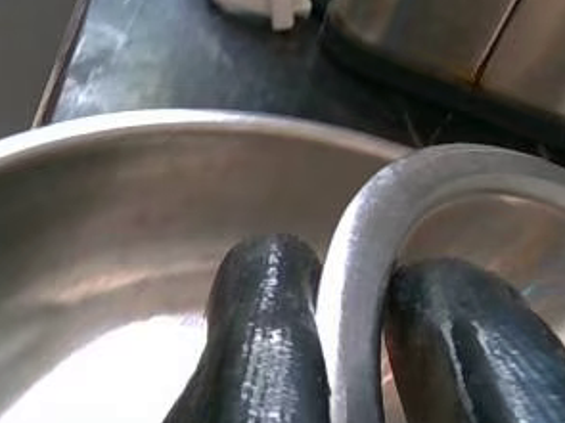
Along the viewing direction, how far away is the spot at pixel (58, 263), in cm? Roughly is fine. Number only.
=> 15
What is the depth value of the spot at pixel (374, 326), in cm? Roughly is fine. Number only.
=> 9
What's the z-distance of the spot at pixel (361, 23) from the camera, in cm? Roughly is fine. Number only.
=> 26
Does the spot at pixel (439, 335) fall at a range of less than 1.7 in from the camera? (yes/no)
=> No
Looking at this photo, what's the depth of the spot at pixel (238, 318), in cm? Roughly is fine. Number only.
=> 8
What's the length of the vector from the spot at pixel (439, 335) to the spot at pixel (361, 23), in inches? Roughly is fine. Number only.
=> 8
